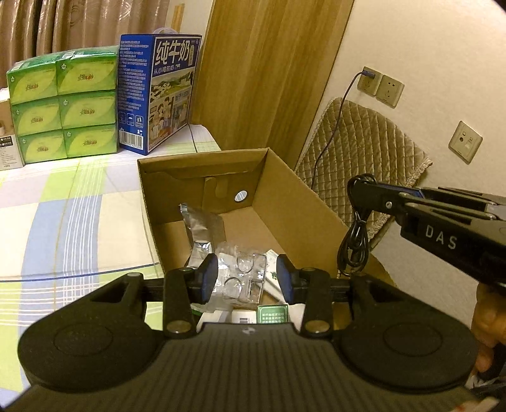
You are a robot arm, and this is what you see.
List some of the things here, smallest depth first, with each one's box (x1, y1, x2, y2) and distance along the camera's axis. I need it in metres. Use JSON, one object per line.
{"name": "small green box", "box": [257, 305, 289, 324], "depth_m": 0.211}
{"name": "clear plastic package", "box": [213, 242, 267, 307], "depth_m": 0.276}
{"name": "silver plastic bag", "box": [180, 203, 226, 268], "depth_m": 0.313}
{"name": "small green box", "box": [56, 46, 118, 95], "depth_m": 0.338}
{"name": "small green box", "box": [59, 91, 116, 129], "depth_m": 0.391}
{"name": "blue milk carton box", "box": [117, 34, 201, 155], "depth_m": 0.418}
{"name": "brown cardboard box", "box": [138, 149, 348, 276], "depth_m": 0.432}
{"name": "small green box", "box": [64, 124, 117, 158], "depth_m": 0.451}
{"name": "white wall socket", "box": [376, 75, 404, 108], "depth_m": 0.598}
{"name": "white wall socket", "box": [357, 67, 383, 96], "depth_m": 0.652}
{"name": "brown curtain", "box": [192, 0, 353, 167], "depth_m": 0.661}
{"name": "beige quilted cushion", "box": [295, 98, 432, 239], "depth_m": 0.662}

